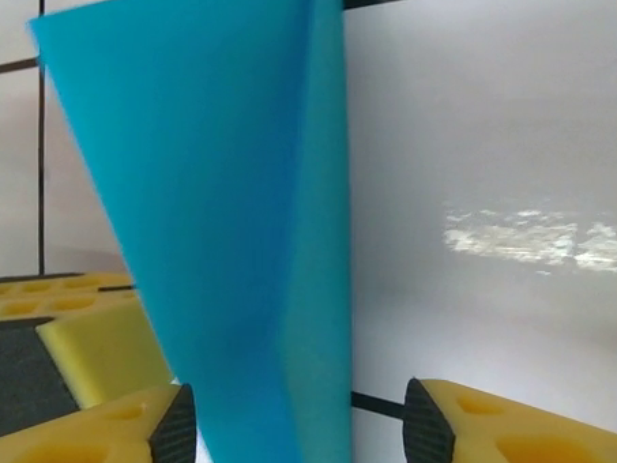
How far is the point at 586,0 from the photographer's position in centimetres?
10.5

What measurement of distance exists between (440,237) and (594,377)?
4.1 centimetres

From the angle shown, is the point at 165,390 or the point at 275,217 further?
the point at 275,217

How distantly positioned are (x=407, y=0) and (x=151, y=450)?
0.108 meters

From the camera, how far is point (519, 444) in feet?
0.237

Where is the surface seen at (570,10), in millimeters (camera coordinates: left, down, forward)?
(-52, -44, 107)

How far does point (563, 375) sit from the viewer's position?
113 mm

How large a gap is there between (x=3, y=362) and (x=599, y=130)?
13.0cm

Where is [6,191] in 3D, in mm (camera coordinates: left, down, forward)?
(128, -17, 221)

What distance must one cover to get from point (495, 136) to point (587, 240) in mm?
28

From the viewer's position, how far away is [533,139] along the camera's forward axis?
4.43 inches

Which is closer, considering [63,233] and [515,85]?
[515,85]

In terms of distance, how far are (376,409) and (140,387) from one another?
0.057 meters

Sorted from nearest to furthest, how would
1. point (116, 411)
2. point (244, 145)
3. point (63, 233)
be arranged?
1. point (116, 411)
2. point (244, 145)
3. point (63, 233)

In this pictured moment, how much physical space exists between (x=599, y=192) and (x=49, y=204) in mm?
186

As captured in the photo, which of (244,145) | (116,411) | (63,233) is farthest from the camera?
(63,233)

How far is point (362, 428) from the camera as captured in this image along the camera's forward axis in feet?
0.453

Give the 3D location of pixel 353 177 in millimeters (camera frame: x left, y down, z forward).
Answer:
(-11, -14, 135)

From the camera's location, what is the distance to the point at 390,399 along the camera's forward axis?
13.4cm

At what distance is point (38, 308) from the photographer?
12.5 centimetres

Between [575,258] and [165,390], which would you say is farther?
[575,258]

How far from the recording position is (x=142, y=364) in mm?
126

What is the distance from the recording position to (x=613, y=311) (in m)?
0.107
